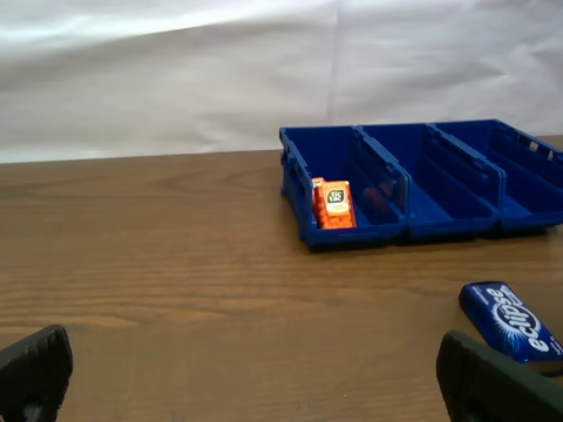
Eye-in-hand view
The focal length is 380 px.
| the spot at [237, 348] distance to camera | 293 mm |
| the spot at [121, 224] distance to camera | 428 mm |
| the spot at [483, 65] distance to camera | 624 mm |
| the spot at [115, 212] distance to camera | 447 mm |
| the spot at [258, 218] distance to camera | 452 mm |
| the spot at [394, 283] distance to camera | 369 mm |
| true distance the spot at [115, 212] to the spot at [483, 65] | 594 mm |
